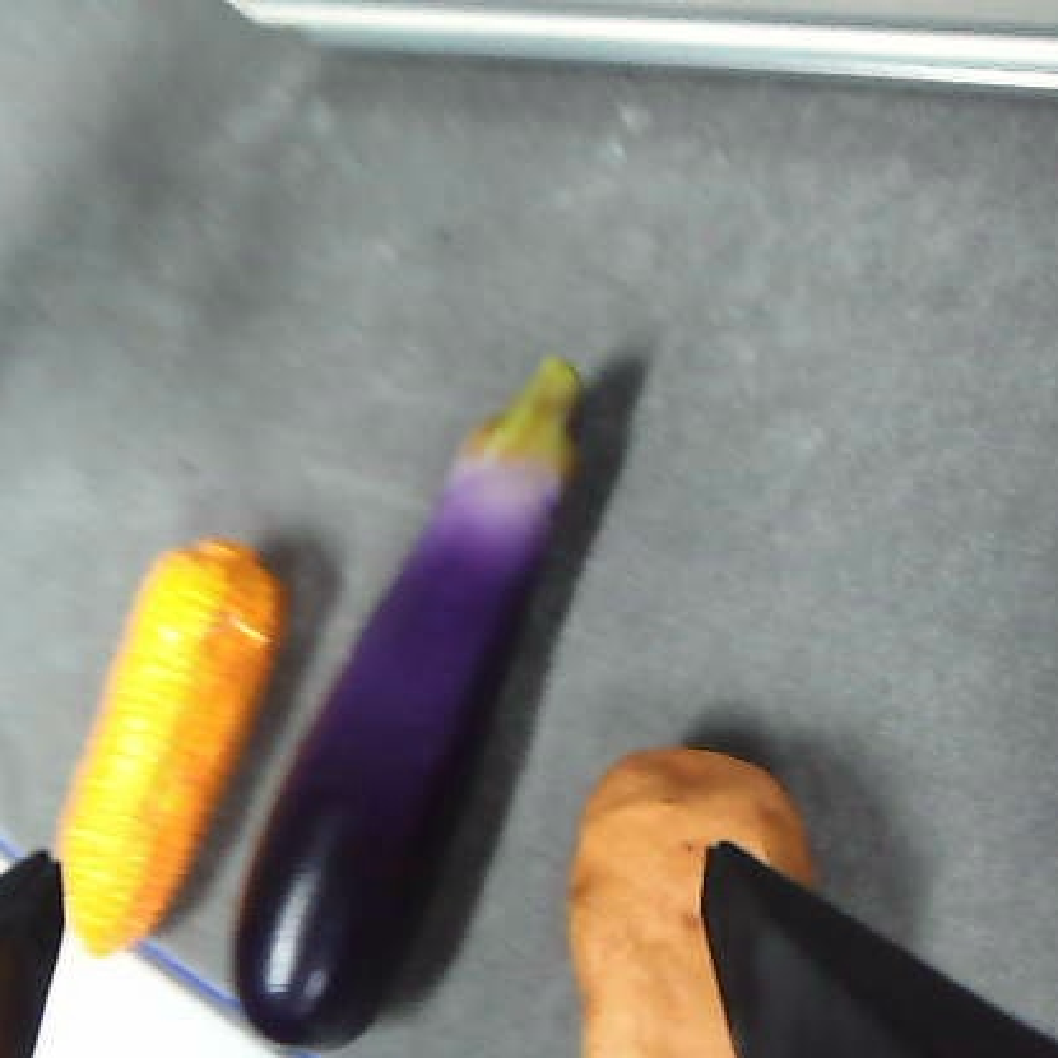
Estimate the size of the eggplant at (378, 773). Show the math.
Real size ≈ 18.3 cm
Opposite edges: (283, 1043), (506, 411)
Size in pixels = sqrt((506 - 283)^2 + (1043 - 411)^2) = 670 px
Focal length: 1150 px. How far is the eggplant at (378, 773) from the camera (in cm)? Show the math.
Distance = focal length * real size / size in pixels = 1150 * 18.3 / 670 = 31.4 cm
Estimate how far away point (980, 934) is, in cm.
26.2
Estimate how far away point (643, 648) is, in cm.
31.7
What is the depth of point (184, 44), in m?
0.468
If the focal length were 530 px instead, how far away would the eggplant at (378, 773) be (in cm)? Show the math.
Distance = focal length * real size / size in pixels = 530 * 18.3 / 670 = 14.5 cm
